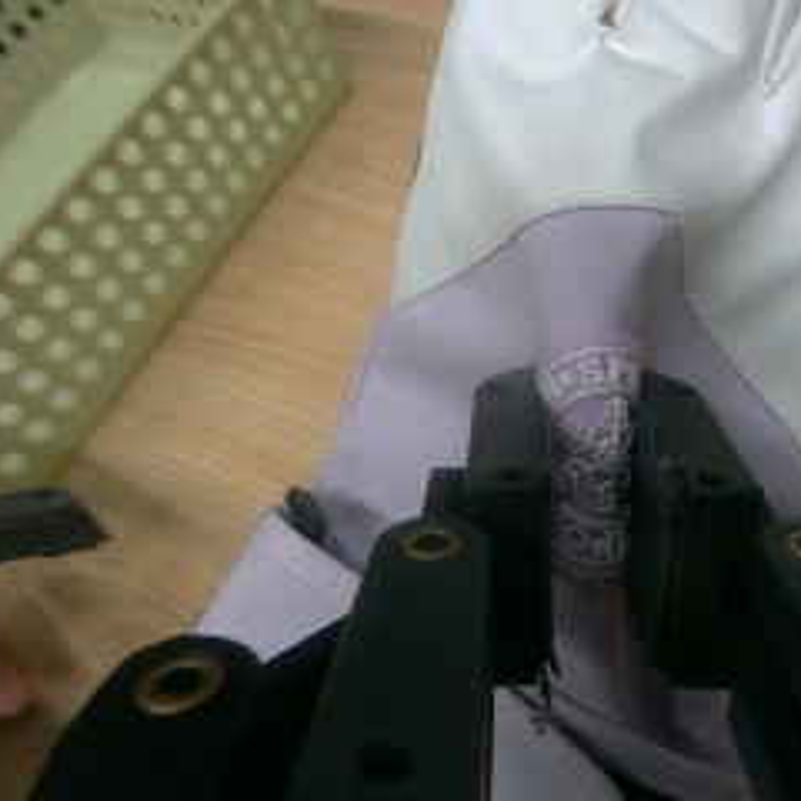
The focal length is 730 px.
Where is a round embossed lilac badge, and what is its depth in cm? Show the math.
Pixel: (585, 375)
Edges: (589, 335), (589, 569)
Apparent size = 569 - 335 = 234 px
Physical size ≈ 3.0 cm
Depth = focal length × physical size / apparent size = 730 × 3.0 / 234 = 9.4 cm
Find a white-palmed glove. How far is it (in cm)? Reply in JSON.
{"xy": [742, 188], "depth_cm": 9.4}
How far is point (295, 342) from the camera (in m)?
0.30
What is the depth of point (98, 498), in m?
0.29
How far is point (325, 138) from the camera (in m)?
0.36
